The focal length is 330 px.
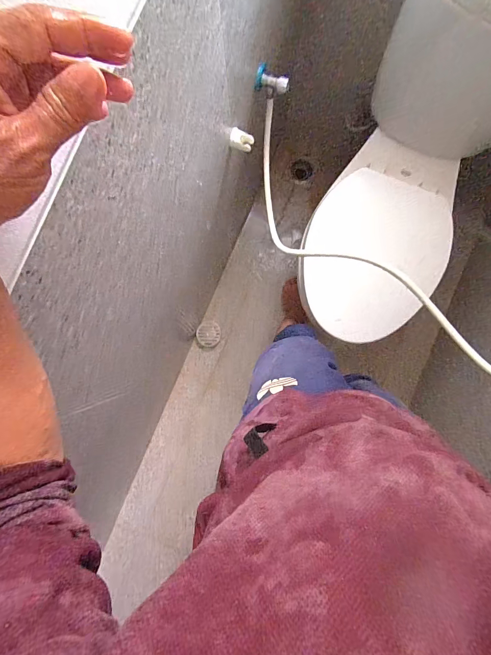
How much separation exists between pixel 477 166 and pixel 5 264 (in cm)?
100.1

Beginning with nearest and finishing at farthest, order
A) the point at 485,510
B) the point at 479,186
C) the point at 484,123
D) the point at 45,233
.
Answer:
1. the point at 485,510
2. the point at 45,233
3. the point at 484,123
4. the point at 479,186

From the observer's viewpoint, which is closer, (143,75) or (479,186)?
(143,75)

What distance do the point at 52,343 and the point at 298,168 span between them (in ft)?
3.24

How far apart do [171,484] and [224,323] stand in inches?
22.31

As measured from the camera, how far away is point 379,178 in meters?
0.76

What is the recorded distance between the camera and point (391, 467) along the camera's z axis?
0.829 ft

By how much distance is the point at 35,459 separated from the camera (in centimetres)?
24.8

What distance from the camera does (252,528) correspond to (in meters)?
0.21

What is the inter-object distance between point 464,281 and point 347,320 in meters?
0.37

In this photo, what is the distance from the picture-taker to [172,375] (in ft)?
3.67

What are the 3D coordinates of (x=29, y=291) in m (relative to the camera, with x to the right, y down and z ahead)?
(-0.197, -0.032, 0.302)

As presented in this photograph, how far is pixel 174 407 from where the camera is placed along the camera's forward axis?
1.12 m

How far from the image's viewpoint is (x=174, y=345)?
1.11m

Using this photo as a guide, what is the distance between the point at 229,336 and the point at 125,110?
857 mm

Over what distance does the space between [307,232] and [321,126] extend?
17.58 inches

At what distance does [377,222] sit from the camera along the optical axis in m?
0.78

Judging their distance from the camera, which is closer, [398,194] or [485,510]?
[485,510]

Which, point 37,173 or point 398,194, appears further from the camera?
point 398,194

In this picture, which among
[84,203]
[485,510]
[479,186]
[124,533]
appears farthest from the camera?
[124,533]

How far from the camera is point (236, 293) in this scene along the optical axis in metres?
1.15

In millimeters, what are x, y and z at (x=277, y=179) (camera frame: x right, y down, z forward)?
(107, -498, 1111)

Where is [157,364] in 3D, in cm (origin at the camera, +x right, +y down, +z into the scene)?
(-29.2, 12.2, 110.5)
